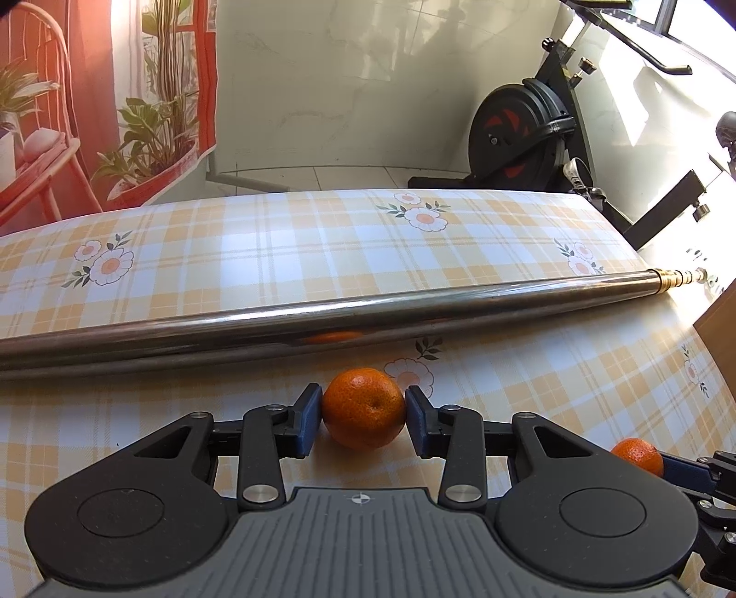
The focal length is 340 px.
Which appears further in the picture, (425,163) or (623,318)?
(425,163)

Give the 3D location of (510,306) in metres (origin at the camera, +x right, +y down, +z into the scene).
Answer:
(0.098, -0.004, 0.213)

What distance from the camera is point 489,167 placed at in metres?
1.088

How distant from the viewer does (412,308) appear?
0.191m

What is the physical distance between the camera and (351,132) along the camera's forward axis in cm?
117.5

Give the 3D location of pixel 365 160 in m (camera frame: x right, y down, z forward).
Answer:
(0.019, -0.609, 1.291)

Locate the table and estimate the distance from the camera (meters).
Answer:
[275,248], 0.245 meters

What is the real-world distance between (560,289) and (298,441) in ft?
0.713

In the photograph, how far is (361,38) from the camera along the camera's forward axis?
890 mm

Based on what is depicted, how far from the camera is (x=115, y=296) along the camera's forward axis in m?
0.193

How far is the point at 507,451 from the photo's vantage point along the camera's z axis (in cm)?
9.1

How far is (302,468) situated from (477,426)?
0.319ft

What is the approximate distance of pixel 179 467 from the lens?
0.062 metres

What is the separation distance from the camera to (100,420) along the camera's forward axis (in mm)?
141

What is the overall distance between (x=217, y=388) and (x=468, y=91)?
1428 millimetres

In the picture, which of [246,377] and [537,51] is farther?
[537,51]

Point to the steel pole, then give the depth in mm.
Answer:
(321, 317), 177 mm

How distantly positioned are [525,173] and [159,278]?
1079 millimetres

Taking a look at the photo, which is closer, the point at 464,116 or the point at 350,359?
the point at 350,359
